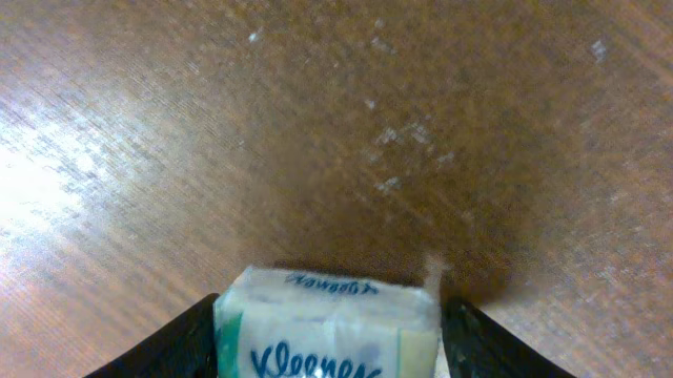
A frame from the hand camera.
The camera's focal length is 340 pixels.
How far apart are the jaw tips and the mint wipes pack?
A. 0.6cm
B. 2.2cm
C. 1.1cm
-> B.
